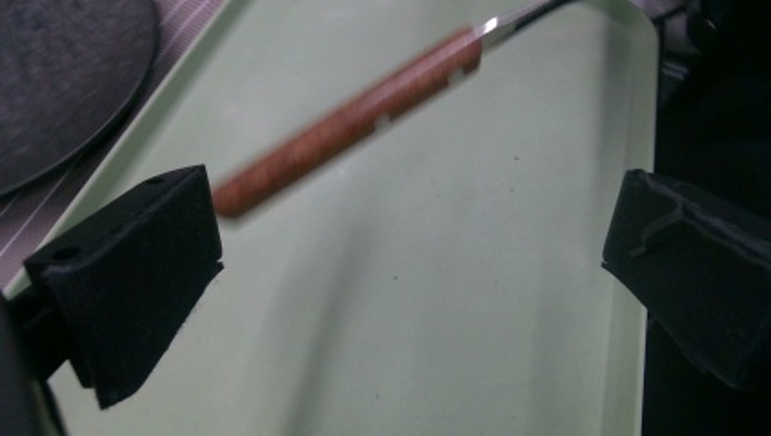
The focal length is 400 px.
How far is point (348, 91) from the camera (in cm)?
23.2
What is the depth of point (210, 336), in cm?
17.2
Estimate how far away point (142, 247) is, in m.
0.066
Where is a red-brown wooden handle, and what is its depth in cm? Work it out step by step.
Pixel: (448, 60)
Edges: (338, 109), (357, 140)
Size in pixels = sqrt((357 - 338)^2 + (140 - 109)^2) = 36 px
Actual size: about 1.1 cm
Depth = focal length * actual size / size in pixels = 400 * 1.1 / 36 = 12.2 cm
